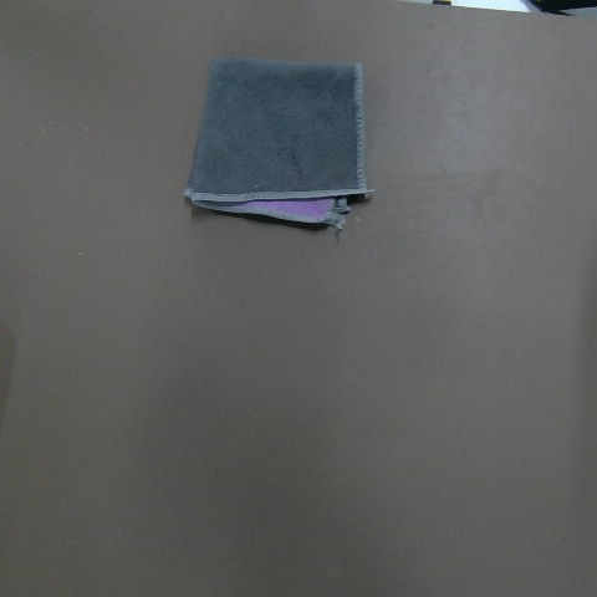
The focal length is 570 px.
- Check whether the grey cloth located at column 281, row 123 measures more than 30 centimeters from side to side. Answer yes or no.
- no
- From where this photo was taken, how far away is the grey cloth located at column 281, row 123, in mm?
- 438 millimeters
